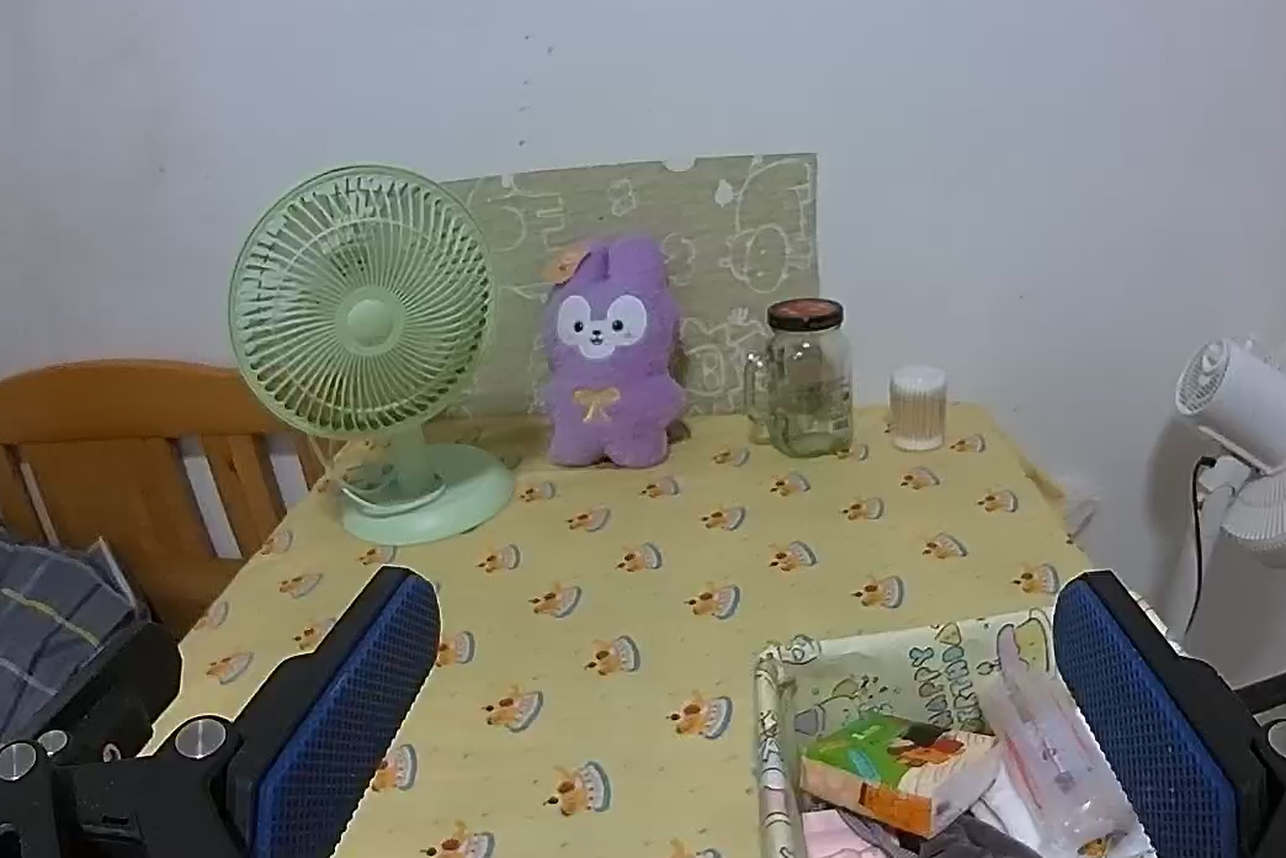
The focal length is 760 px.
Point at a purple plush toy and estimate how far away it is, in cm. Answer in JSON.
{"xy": [610, 314], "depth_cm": 71.6}
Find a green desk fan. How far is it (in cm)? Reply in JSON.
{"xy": [363, 276], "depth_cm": 49.9}
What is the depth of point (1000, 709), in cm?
31.0
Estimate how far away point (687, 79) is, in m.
0.72
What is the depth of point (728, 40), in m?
0.71
